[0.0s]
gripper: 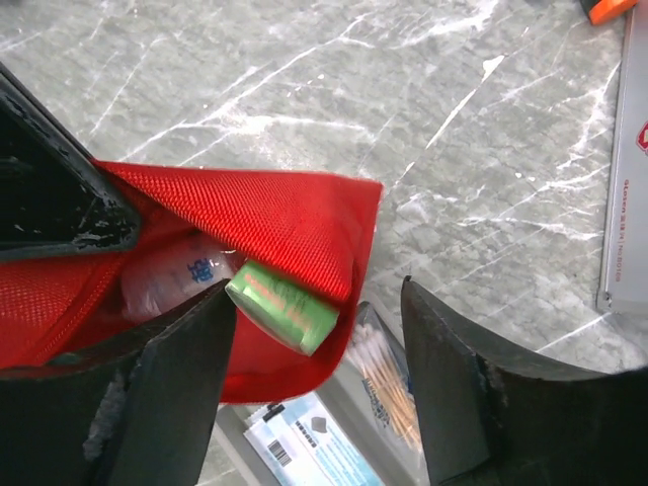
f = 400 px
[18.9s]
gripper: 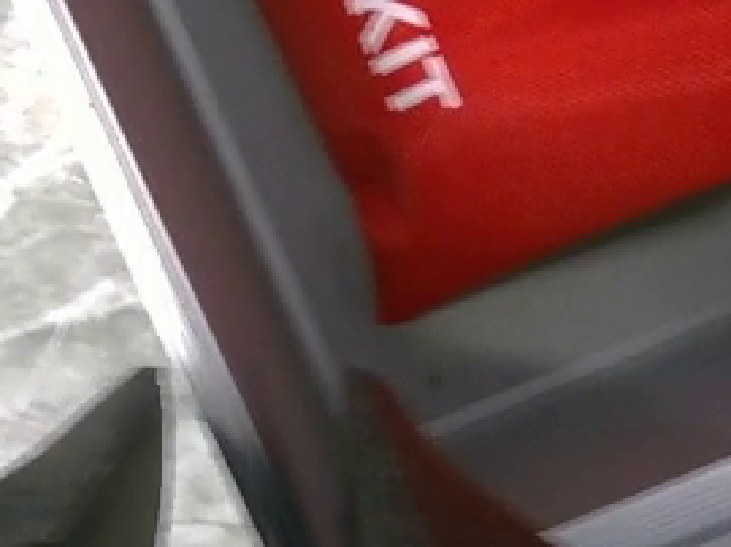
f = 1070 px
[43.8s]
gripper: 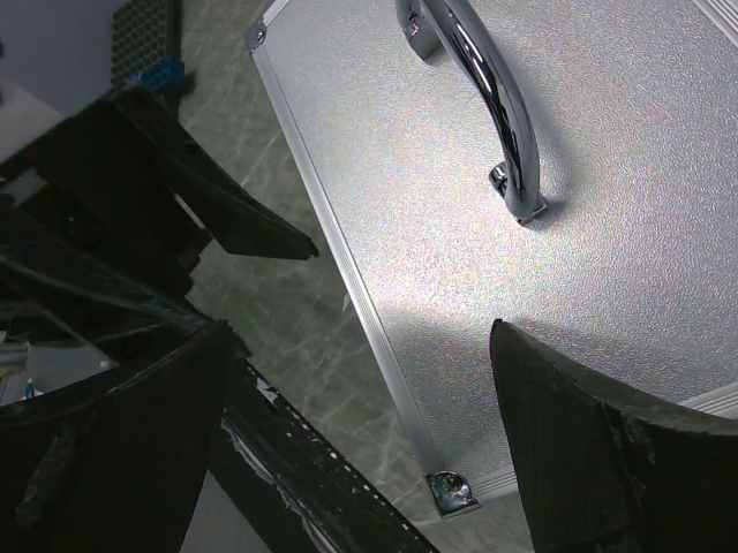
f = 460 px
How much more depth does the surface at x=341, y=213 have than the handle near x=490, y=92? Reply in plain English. Close to 0.070 metres.
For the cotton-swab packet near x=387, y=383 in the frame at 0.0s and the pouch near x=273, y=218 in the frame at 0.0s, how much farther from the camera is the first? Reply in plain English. 0.167 metres behind.
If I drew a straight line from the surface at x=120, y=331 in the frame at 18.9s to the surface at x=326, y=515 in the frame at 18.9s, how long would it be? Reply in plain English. Best guess: 0.124 metres.
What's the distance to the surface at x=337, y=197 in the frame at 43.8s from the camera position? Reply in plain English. Approximately 0.198 metres.
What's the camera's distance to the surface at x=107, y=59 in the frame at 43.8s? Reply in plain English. Estimated at 0.647 metres.
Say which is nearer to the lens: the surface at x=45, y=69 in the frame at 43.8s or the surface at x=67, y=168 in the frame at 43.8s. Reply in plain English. Closer: the surface at x=67, y=168 in the frame at 43.8s
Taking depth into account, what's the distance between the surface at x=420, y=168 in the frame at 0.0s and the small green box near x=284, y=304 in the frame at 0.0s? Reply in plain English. Roughly 0.222 metres.
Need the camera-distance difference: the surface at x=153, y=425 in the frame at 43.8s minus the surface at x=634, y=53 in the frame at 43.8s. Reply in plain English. Looks like -0.046 metres.
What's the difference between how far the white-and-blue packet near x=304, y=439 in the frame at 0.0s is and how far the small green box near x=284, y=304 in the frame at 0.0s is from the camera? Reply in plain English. 0.168 metres.
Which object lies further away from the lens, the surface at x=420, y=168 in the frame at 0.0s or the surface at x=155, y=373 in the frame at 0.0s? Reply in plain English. Probably the surface at x=420, y=168 in the frame at 0.0s.
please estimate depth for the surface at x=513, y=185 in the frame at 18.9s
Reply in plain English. I'd say 0.206 metres.
